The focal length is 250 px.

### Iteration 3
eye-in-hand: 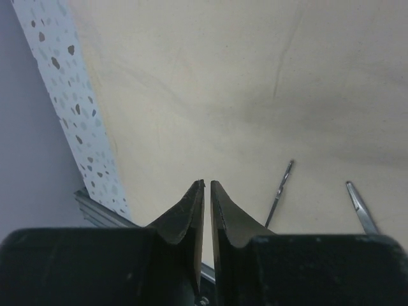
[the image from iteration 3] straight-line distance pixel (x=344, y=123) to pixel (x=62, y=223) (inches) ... 24

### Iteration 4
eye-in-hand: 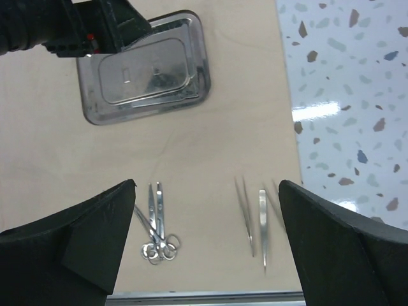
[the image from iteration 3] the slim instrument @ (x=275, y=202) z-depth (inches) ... 9
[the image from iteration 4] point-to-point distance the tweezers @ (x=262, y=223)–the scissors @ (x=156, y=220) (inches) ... 7
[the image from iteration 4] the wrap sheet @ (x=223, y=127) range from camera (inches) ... 16
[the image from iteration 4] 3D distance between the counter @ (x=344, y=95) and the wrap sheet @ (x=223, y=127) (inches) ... 8
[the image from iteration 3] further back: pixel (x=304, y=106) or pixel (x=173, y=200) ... pixel (x=173, y=200)
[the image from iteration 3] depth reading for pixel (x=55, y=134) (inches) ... 20
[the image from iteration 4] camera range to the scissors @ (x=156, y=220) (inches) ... 17
